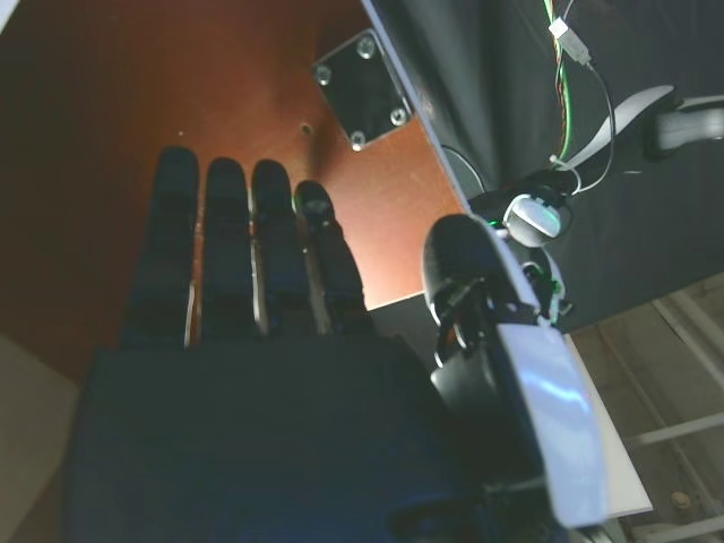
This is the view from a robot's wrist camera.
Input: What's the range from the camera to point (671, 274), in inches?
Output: 38.4
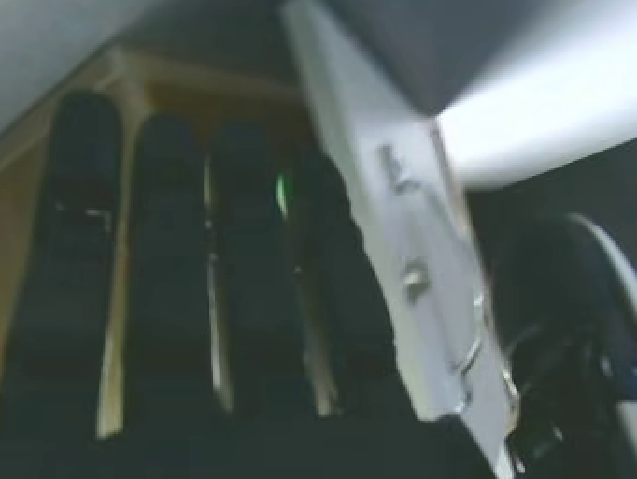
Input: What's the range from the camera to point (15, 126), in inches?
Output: 13.1
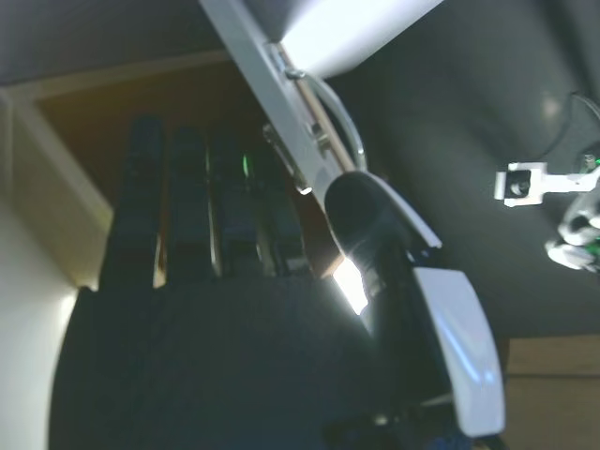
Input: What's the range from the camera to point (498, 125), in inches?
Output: 29.1
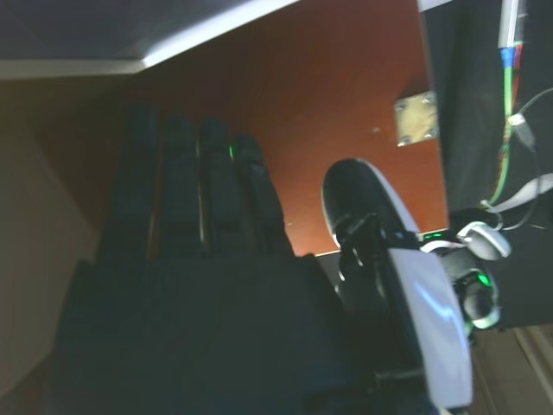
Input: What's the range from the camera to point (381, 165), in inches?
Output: 9.9
